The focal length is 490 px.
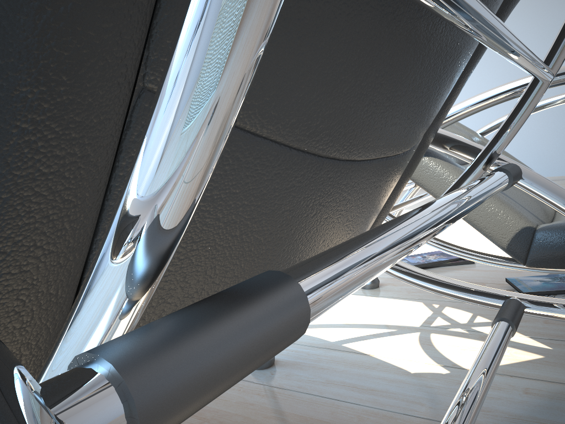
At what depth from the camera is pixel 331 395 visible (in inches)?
45.0

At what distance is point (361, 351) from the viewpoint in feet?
4.48

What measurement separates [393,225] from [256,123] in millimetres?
106

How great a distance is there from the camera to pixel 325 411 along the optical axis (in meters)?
1.07

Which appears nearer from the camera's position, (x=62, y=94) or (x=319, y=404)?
(x=62, y=94)

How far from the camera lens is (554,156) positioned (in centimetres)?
513

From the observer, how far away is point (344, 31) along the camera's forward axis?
0.96ft

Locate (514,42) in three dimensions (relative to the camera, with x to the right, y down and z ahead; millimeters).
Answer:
(169, -123, 357)

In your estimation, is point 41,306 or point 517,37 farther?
point 517,37

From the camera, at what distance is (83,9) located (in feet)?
0.62

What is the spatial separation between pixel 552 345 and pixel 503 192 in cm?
47

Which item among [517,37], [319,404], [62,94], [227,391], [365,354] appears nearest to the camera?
[62,94]

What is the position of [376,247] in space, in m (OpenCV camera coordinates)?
(0.05, 0.02, 0.27)

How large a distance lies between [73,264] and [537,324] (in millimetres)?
1471

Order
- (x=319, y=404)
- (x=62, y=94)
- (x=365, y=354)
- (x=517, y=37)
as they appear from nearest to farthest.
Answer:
(x=62, y=94) → (x=517, y=37) → (x=319, y=404) → (x=365, y=354)

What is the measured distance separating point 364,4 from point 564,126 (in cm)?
559

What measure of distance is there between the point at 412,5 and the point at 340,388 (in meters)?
1.02

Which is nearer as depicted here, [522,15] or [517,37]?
[517,37]

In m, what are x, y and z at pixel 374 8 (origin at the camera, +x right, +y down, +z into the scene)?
(0.06, -0.12, 0.30)

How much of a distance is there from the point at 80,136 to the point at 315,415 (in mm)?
978

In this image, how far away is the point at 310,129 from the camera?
328mm

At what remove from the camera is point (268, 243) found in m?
0.38

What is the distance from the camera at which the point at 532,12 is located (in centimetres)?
503
